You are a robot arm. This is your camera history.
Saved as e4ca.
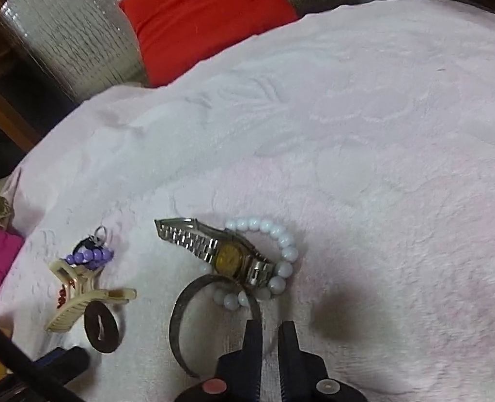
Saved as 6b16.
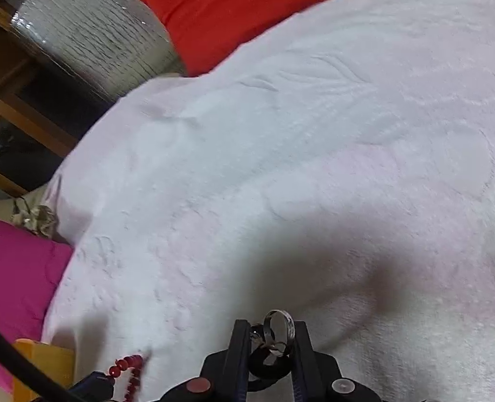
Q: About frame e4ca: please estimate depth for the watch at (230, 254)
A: Approximately 17.7 cm.
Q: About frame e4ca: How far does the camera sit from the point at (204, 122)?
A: Approximately 33.1 cm.
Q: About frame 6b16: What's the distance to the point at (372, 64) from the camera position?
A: Approximately 24.8 cm.
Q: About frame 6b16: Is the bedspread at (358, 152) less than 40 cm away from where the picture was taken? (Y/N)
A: Y.
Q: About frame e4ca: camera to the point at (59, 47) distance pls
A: Approximately 79.0 cm.
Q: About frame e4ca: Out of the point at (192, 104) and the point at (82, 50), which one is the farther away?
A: The point at (82, 50).
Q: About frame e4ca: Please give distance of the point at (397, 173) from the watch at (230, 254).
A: Approximately 11.6 cm.
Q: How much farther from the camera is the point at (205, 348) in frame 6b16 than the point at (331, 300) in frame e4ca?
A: 5.3 cm.
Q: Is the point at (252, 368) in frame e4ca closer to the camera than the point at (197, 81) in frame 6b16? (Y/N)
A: Y.
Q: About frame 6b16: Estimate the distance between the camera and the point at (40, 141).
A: Approximately 81.6 cm.
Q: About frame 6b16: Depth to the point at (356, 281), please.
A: Approximately 15.0 cm.
